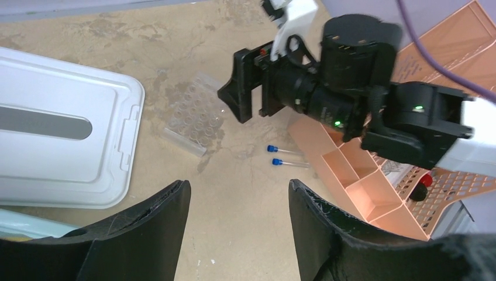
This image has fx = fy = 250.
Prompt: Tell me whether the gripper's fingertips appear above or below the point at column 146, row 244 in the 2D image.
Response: The gripper's fingertips appear above the point at column 146, row 244 in the 2D image.

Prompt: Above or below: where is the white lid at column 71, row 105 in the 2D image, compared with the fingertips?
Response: The white lid at column 71, row 105 appears above the fingertips in the 2D image.

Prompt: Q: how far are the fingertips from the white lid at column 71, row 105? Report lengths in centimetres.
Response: I'd put it at 34.3 centimetres.

